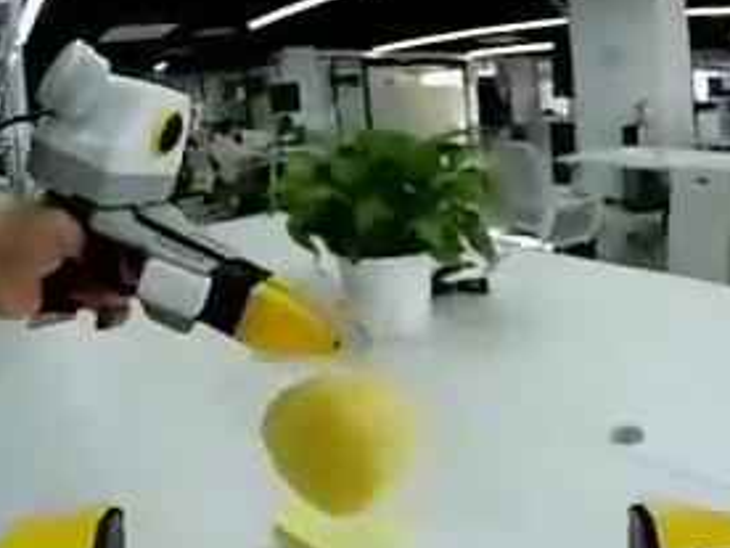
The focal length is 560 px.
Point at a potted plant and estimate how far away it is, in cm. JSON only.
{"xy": [400, 205], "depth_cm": 80.6}
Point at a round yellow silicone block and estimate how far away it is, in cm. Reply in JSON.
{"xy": [339, 435], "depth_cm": 25.5}
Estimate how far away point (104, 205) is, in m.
0.241
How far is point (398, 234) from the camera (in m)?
0.817
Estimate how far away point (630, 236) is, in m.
4.052
